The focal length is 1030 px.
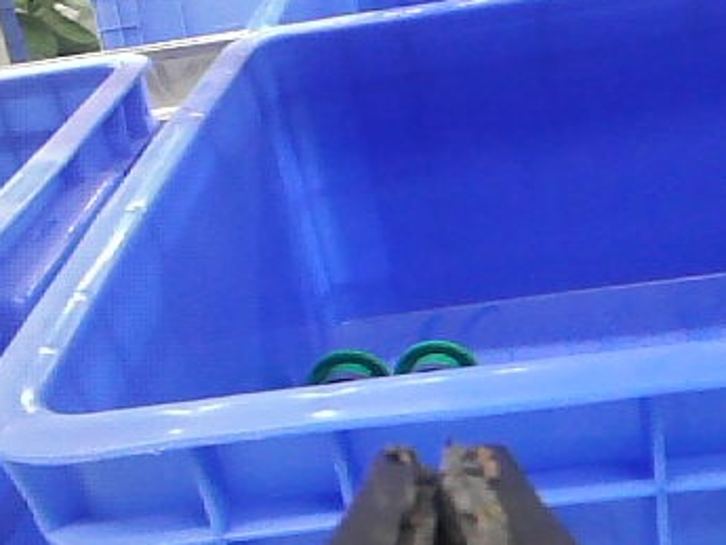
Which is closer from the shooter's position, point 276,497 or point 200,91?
point 276,497

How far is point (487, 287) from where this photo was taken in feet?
1.768

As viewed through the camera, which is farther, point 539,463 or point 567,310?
point 567,310

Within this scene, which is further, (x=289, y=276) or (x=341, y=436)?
(x=289, y=276)

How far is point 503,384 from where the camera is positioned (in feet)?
0.662

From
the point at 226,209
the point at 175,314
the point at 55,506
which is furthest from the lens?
the point at 226,209

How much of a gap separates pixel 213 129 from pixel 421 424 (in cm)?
22.4

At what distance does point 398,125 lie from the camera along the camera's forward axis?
502 millimetres

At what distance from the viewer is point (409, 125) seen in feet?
1.644

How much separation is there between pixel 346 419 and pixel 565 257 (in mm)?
344

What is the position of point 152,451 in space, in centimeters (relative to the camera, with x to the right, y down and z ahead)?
(-4.2, 3.6, 21.0)

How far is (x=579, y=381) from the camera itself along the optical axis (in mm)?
197

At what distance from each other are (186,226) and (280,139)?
0.152 meters

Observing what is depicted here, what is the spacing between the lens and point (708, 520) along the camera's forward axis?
216mm

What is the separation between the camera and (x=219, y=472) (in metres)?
0.217

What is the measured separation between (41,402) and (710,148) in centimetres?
36.3

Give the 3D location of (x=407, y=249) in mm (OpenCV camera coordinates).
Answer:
(23, -12, 533)

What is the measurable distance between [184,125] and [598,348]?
0.225 m

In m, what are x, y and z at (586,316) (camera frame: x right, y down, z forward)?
(0.113, 0.022, 0.514)

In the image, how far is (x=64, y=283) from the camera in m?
0.280

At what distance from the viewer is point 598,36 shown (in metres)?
0.472

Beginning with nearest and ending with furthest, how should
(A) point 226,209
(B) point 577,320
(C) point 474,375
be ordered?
(C) point 474,375
(A) point 226,209
(B) point 577,320

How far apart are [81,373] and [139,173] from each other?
107 millimetres
